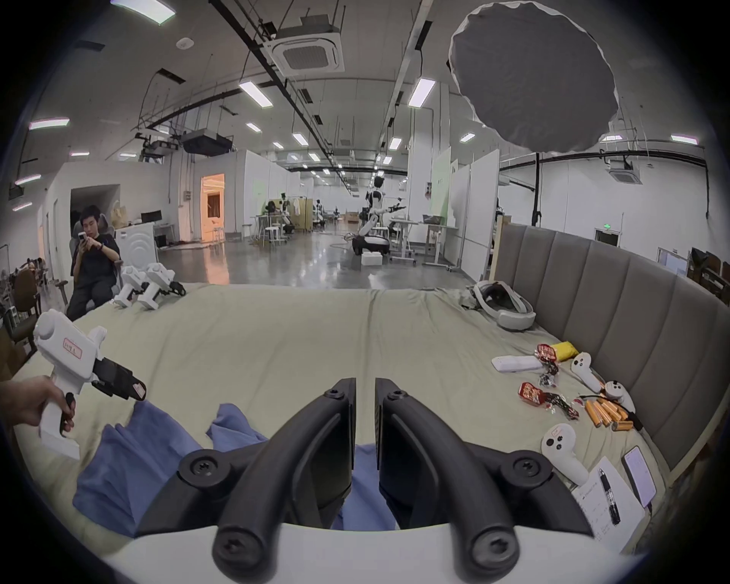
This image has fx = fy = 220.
depth diff point <357, 186> - point <486, 180>	4.14 m.
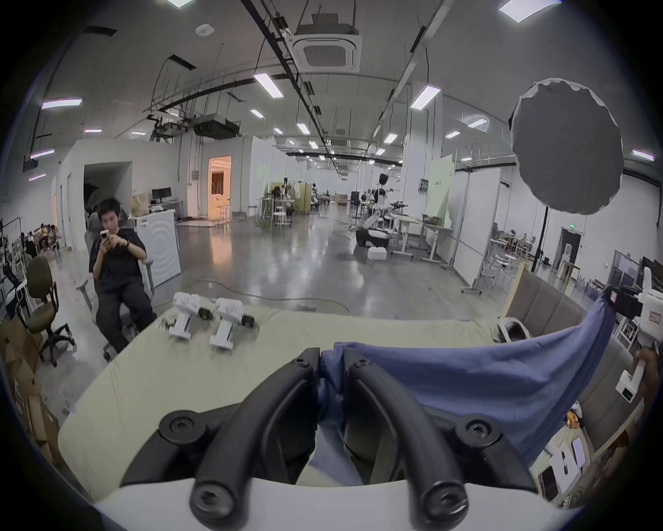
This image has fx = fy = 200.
depth diff point <479, 172> - point <334, 405>	2.19 m.
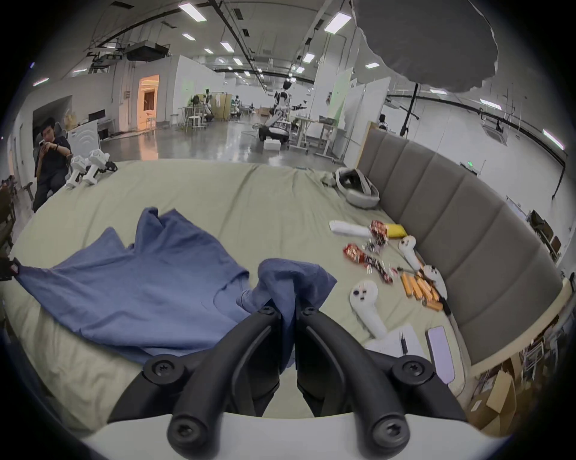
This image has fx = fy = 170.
depth diff point <303, 91> - point <265, 331>	4.92 m.
